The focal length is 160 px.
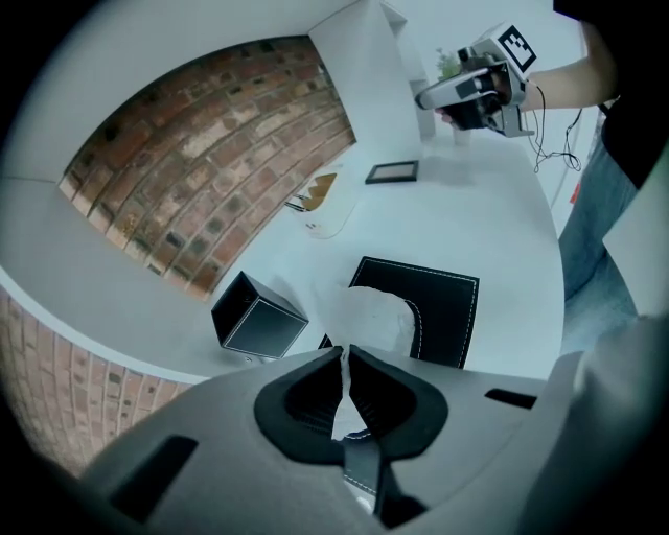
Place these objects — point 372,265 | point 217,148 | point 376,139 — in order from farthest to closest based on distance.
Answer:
1. point 376,139
2. point 217,148
3. point 372,265

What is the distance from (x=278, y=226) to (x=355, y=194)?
0.220 m

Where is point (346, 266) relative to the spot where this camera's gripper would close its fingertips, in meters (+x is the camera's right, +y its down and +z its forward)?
(0.010, -0.055, 0.205)

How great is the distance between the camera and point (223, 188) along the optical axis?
0.312m

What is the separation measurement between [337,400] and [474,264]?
28.0 centimetres

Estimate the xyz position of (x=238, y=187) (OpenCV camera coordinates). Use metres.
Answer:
(-0.252, -0.205, 0.339)

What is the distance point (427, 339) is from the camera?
11.3 cm

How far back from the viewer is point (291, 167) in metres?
0.424

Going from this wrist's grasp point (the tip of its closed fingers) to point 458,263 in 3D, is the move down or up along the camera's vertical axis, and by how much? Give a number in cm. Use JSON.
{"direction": "up", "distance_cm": 6.0}

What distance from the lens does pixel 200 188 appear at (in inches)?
10.71

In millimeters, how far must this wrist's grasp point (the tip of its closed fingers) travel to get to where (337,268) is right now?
219

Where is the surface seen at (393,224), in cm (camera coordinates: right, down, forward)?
(12.1, -9.5, 32.5)

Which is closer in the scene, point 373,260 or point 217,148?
point 373,260

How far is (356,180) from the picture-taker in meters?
0.459

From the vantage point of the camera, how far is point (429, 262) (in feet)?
0.832

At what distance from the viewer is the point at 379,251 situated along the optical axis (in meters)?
0.304

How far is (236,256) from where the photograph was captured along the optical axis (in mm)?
397

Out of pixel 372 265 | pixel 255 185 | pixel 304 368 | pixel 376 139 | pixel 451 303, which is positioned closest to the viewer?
pixel 304 368

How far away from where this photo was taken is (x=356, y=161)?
0.495 metres

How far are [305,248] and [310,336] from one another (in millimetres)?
211

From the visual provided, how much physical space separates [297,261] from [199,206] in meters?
0.274

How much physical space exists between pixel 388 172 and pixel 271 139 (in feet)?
1.145

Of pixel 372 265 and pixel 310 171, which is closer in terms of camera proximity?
pixel 372 265

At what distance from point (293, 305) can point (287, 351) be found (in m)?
0.091

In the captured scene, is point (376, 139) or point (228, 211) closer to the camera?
point (228, 211)

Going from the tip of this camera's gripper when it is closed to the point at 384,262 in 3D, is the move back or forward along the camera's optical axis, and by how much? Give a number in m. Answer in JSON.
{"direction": "forward", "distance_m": 0.055}

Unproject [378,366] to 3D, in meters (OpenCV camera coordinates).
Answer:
(0.022, 0.053, 0.075)
